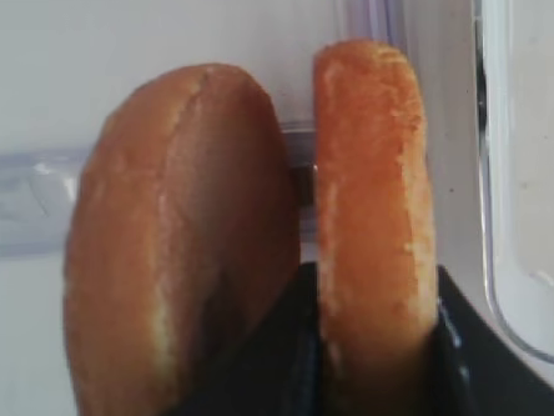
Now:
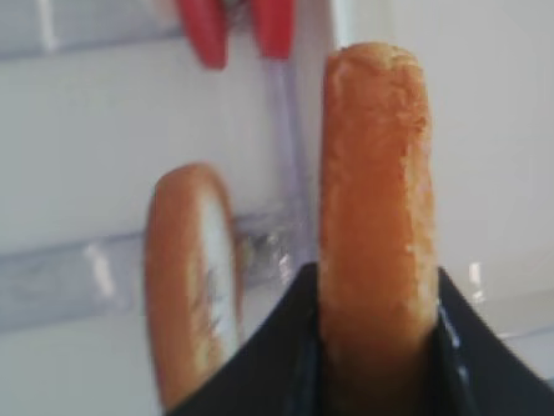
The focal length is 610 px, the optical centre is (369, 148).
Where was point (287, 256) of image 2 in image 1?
hidden
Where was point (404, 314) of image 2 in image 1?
moved
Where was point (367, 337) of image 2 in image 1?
moved
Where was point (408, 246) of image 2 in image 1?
moved
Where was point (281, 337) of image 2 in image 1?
on the gripper
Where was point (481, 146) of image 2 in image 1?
out of view
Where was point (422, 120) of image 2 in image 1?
moved
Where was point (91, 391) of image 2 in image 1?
hidden
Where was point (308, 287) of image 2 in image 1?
on the gripper
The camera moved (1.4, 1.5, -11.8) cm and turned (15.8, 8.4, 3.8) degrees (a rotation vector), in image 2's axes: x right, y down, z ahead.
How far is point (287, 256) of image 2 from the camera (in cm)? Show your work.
In image 1: hidden, so can't triangulate
Depth ≈ 28.9 cm
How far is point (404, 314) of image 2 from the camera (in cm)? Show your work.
In image 1: it moved, so can't triangulate
Depth ≈ 8.6 cm
